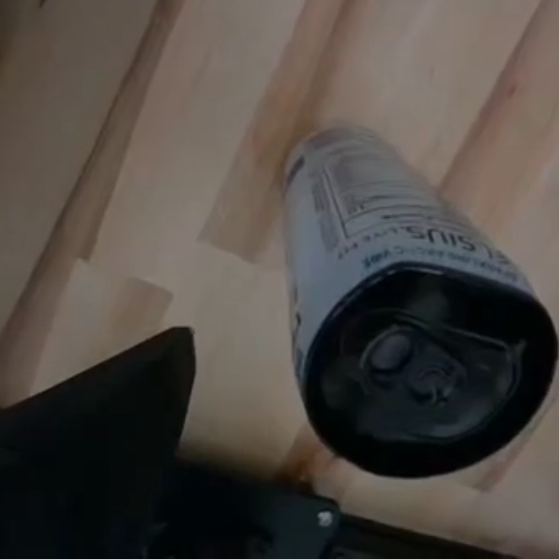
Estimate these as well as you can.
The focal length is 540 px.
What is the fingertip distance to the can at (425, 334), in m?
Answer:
Roughly 0.008 metres
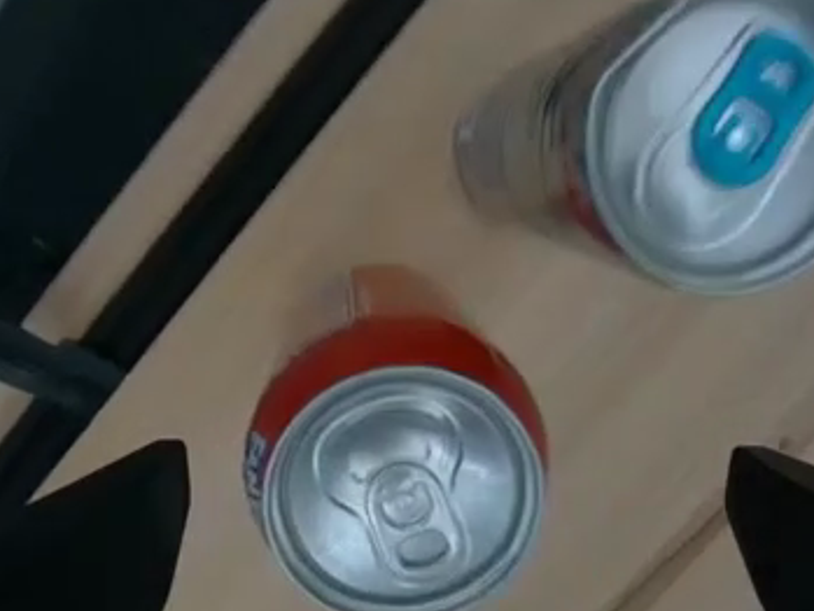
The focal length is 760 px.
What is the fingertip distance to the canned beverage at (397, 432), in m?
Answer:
Roughly 0.034 metres
